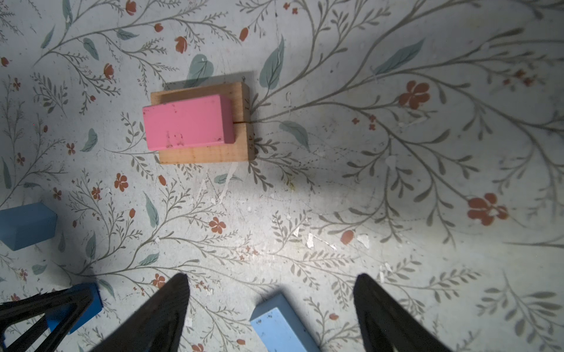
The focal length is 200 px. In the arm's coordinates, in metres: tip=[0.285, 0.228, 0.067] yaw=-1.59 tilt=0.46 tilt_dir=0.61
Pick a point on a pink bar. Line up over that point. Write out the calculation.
Pink bar: pixel (192, 122)
Going straight down, the gripper lands at: (291, 235)
Error right in the picture ≈ -0.058 m
Error up in the picture ≈ 0.077 m
Picture right, in the arm's axes = (cos(yaw), sin(yaw)) = (cos(-1.59), sin(-1.59)) = (-0.019, -1.000)
Picture up, in the arm's axes = (-sin(yaw), cos(yaw)) = (1.000, -0.019)
Move = error right × picture right + error up × picture up = -0.058 × (-0.019, -1.000) + 0.077 × (1.000, -0.019) = (0.078, 0.057) m
New position = tip + move = (0.285, 0.228) + (0.078, 0.057) = (0.363, 0.285) m
Distance to move = √(0.078² + 0.057²) = 0.097 m
Lined up before the move (within 0.02 m)? 0.097 ≥ 0.02, so no
